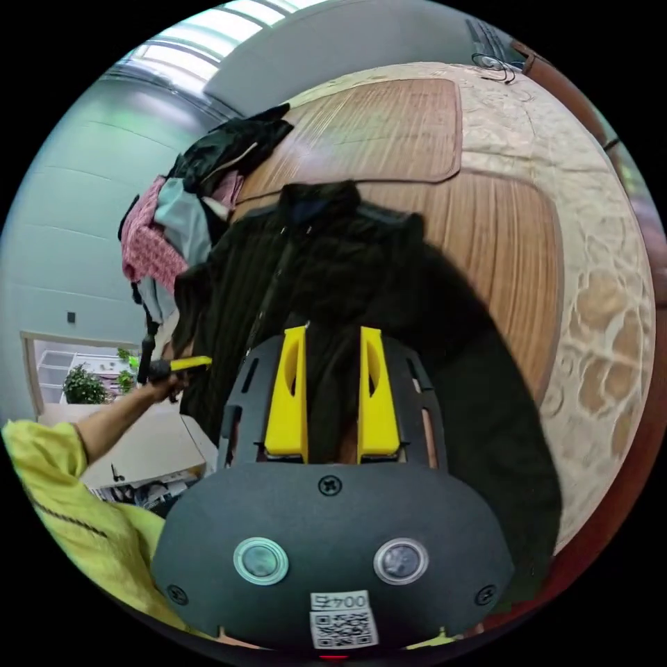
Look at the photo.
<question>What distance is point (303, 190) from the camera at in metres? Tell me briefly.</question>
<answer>Measured from the camera, point (303, 190) is 0.391 m away.</answer>
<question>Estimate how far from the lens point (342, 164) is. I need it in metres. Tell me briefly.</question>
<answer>The distance from the camera to point (342, 164) is 0.373 m.</answer>
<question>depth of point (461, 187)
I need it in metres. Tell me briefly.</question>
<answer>From the lens, point (461, 187) is about 0.250 m away.</answer>
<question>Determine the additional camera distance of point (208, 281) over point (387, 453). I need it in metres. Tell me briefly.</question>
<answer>Subtracting the depth of point (387, 453) from that of point (208, 281) gives 0.494 m.</answer>
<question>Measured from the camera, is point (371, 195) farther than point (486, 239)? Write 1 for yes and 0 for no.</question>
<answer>1</answer>
